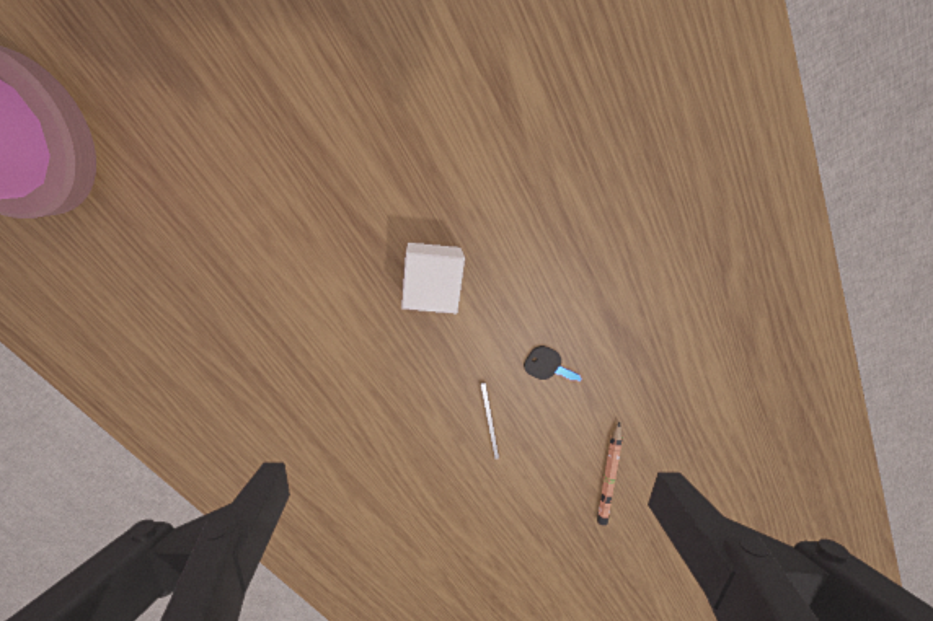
Question: Distance between end-effector fingertips and the block, in millimetres? Answer in JSON.
Answer: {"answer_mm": 164}

Question: From the fingertips, how far forward (along the gripper axis) is the pencil, in millimetres? Answer in JSON.
Answer: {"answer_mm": 194}

Question: Looking at the gripper, is the key off to its left or its right? Answer in JSON.
Answer: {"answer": "right"}

Question: Left or right: where is the pencil relative to the jaws? Answer in JSON.
Answer: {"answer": "right"}

